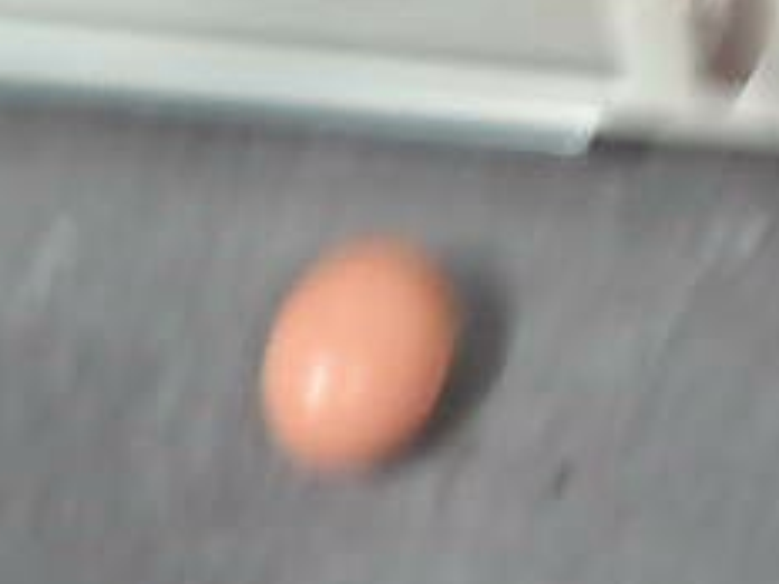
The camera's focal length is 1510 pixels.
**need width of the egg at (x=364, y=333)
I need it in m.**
0.044 m

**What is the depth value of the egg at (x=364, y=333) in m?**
0.351 m

